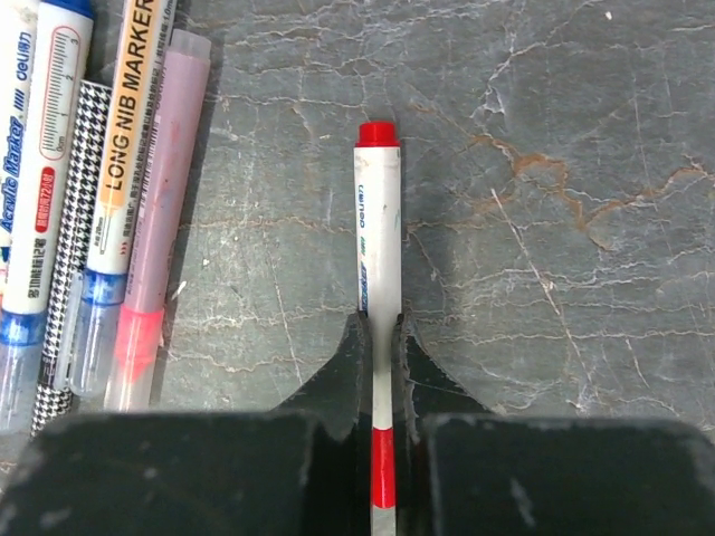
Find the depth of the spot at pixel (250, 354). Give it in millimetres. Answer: 161 millimetres
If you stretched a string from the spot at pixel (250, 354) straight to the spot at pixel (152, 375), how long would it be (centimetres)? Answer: 3.2 centimetres
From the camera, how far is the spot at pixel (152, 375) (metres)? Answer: 0.161 metres
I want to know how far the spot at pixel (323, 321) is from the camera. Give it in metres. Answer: 0.157 metres
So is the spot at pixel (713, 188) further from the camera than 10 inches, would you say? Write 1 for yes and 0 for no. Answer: 0
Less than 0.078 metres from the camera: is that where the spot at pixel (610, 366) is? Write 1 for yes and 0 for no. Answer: 0
